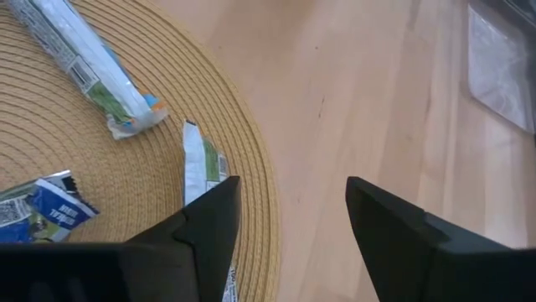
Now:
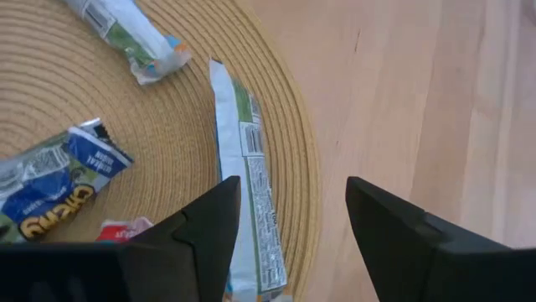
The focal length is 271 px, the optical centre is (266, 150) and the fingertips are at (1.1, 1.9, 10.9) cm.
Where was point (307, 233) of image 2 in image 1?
[265, 289]
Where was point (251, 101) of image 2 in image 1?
[220, 160]
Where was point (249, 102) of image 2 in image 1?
[217, 162]
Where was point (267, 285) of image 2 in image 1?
out of view
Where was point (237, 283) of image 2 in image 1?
out of view
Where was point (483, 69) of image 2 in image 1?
[429, 137]
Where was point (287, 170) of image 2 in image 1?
[250, 226]
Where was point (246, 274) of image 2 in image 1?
out of view
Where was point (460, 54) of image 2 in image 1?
[409, 123]
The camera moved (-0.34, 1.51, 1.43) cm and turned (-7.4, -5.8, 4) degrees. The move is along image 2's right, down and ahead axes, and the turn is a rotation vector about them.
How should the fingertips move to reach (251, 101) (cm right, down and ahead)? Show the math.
Same point in image 1: (220, 160)
Lens distortion: small
Without the rotation = (220, 160) rotated by (7.4, 5.8, -4) degrees = (247, 127)
Parallax in y = 127 - 101 = 26 px
Pixels from centre = 127 - 150 = -23 px
Depth = (focal length * move down - pixels from centre * move ahead) / parallax = (271 * 1.51 - (-23) * 1.43) / 26 = (409.21 - (-32.89)) / 26 = 442.1 / 26 = 17.0 cm
Right of the camera = (x - centre x) * depth / focal length = (251 - 266) * 17.0 / 271 = -0.9 cm
Down from the camera = (y - centre y) * depth / focal length = (101 - 150) * 17.0 / 271 = -3.1 cm
From the fingertips = (right, down, depth) - fingertips = (-0.9, -3.1, 17.0) - (1.1, 1.9, 10.9) = (-2.0, -5.0, 6.1) cm
If I closed now, would that point be between the fingertips? no
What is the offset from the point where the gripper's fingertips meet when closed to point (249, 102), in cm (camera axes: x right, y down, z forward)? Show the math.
Same point in image 1: (217, 162)
Lens distortion: small
Without the rotation = (217, 162) rotated by (7.4, 5.8, -4) degrees = (245, 129)
Parallax in y = 129 - 102 = 27 px
Pixels from centre = 129 - 150 = -21 px
Depth = (focal length * move down - pixels from centre * move ahead) / parallax = (271 * 1.51 - (-21) * 1.43) / 27 = (409.21 - (-30.03)) / 27 = 439.24 / 27 = 16.3 cm
Right of the camera = (x - centre x) * depth / focal length = (249 - 266) * 16.3 / 271 = -1.0 cm
Down from the camera = (y - centre y) * depth / focal length = (102 - 150) * 16.3 / 271 = -2.9 cm
From the fingertips = (right, down, depth) - fingertips = (-1.0, -2.9, 16.3) - (1.1, 1.9, 10.9) = (-2.1, -4.8, 5.4) cm
If I closed now, would that point be between the fingertips? no
